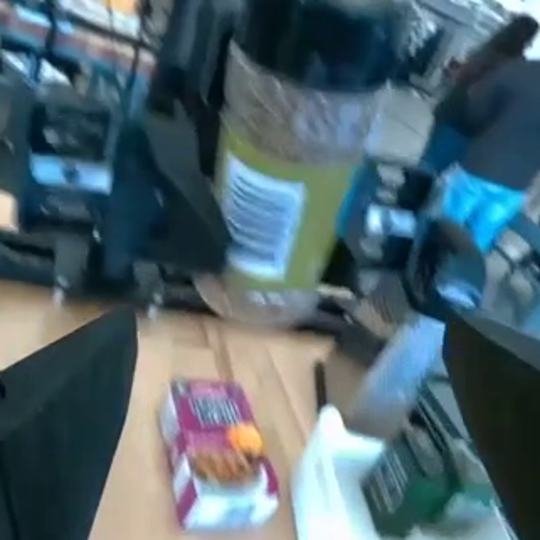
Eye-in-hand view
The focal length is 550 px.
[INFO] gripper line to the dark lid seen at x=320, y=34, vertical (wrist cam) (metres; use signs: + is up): +0.06
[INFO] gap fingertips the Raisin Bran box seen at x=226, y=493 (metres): 0.35
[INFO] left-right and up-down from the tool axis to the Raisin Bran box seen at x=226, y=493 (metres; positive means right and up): -0.03, -0.27
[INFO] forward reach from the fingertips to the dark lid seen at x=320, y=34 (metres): 0.05
